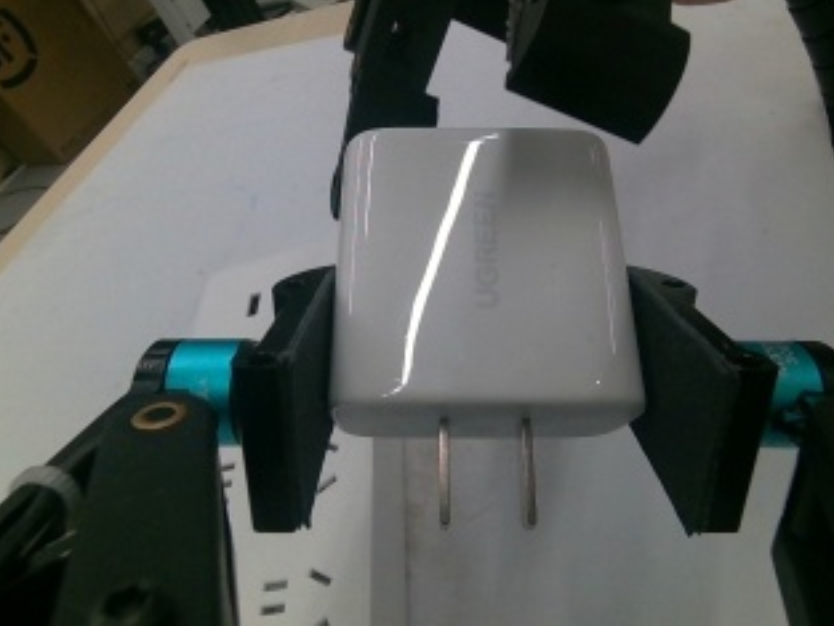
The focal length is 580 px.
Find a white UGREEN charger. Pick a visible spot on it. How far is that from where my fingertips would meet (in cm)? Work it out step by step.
Where the fingertips would meet: at (475, 344), depth ≈ 11.4 cm
White UGREEN charger: at (483, 334), depth ≈ 7.9 cm
Ahead = object depth − fingertip depth = 7.9 − 11.4 = -3.5 cm
Right of the fingertips ≈ -0.2 cm
Down from the fingertips ≈ -0.4 cm
Total distance = √(ahead² + right² + down²) = √((-3.5)² + (-0.2)² + (-0.4)²) = 3.5 cm
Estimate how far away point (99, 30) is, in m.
2.476
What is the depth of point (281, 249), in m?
0.324
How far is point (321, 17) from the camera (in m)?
0.539
